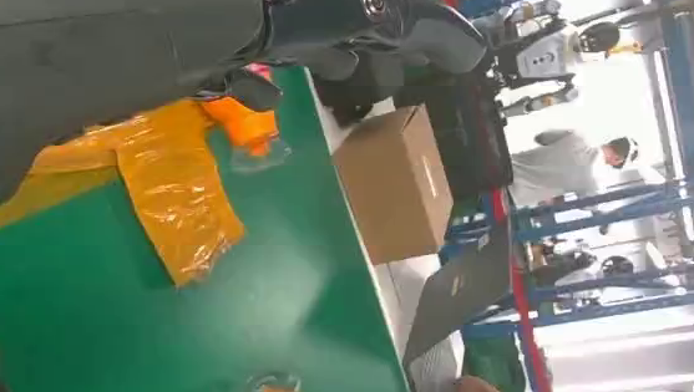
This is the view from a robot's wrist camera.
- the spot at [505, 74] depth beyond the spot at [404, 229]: 1.67m.
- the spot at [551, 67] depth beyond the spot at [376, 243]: 1.58m.
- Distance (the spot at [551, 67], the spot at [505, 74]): 0.21m.
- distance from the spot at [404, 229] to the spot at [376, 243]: 0.05m.
